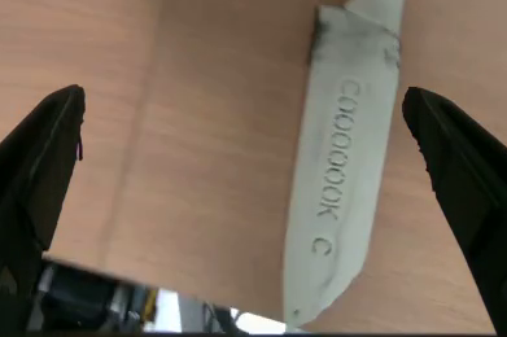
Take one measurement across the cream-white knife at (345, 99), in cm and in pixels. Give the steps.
Actual size ≈ 4.7 cm
Endpoints: (306, 94), (393, 107)
Size in pixels = sqrt((393 - 306)^2 + (107 - 94)^2) = 88 px
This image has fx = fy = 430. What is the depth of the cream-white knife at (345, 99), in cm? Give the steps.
Depth = focal length * actual size / size in pixels = 430 * 4.7 / 88 = 23.0 cm
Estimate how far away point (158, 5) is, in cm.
25.1
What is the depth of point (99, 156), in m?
0.244
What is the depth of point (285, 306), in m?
0.229
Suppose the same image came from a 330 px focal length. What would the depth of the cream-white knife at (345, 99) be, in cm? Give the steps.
Depth = focal length * actual size / size in pixels = 330 * 4.7 / 88 = 17.6 cm
